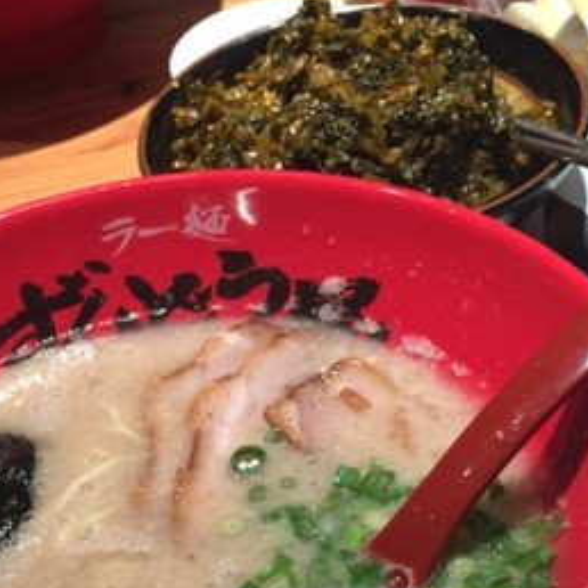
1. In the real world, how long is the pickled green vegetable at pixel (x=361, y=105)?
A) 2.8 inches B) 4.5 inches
B) 4.5 inches
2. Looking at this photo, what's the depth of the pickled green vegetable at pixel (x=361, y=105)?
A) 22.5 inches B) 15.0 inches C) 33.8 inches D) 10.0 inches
A) 22.5 inches
